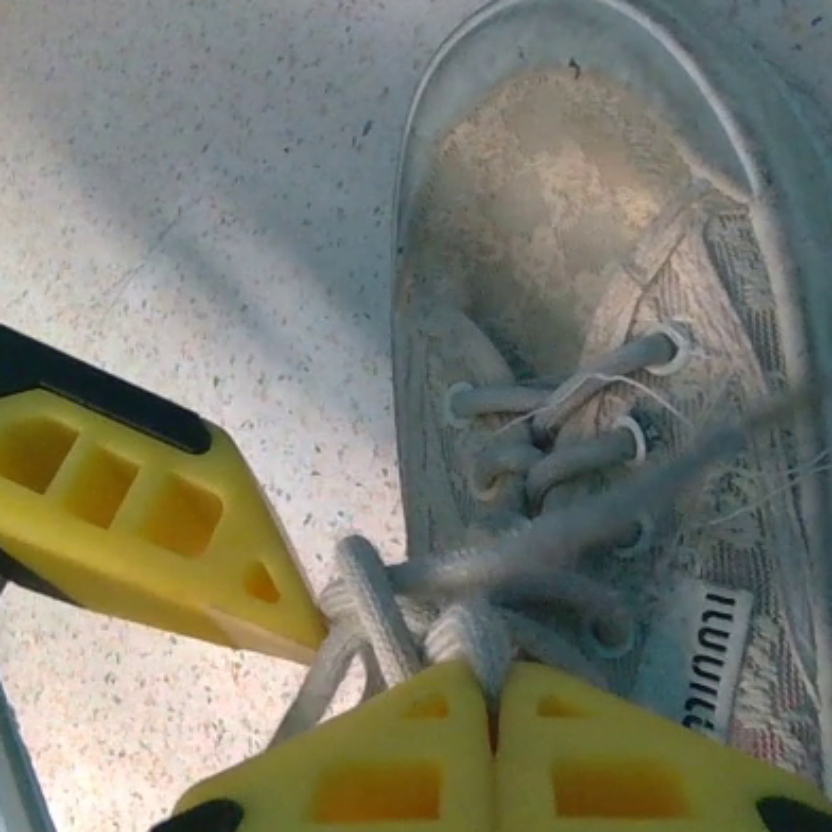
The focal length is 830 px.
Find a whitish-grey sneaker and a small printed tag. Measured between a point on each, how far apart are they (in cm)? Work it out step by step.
Whitish-grey sneaker: at (644, 249), depth ~ 14.2 cm
Small printed tag: at (697, 635), depth ~ 12.5 cm
Gap in the image plane ~ 6.2 cm
Depth gap = 14.2 - 12.5 = 1.7 cm
Distance = sqrt(gap in the image plane**2 + depth gap**2) = sqrt(6.2**2 + 1.7**2) = 6.4 cm
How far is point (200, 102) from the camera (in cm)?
33.5
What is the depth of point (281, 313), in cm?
28.1
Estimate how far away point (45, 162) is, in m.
0.424
